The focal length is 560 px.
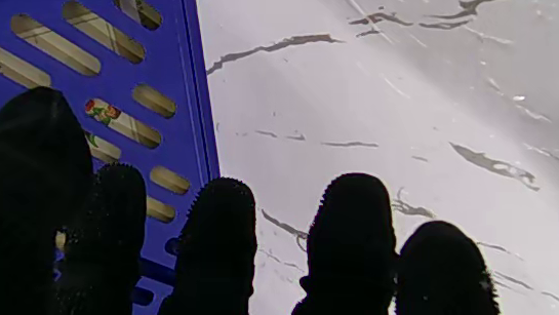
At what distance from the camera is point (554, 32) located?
148mm

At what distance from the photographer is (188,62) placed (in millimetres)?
284

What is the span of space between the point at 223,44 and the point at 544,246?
0.162 metres

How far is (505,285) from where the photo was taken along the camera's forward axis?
0.186 metres

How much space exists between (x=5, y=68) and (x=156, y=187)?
10.2cm

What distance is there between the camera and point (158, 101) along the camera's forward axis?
28.4 centimetres

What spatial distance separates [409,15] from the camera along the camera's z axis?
7.07 inches

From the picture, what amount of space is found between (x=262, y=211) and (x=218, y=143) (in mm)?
45

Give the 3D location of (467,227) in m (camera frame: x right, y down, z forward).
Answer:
(0.058, 0.022, 0.191)

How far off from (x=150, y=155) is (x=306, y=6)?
12.0 centimetres

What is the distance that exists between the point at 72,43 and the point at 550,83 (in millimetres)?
189

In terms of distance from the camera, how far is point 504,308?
0.625 ft

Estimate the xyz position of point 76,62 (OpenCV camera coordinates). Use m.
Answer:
(-0.095, -0.045, 0.251)

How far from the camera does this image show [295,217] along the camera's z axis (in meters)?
0.271

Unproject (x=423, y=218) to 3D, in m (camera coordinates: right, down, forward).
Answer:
(0.048, 0.021, 0.205)

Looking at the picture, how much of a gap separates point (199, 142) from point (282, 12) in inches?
3.97

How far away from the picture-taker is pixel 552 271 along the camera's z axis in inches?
6.76

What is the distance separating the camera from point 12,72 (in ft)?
0.767
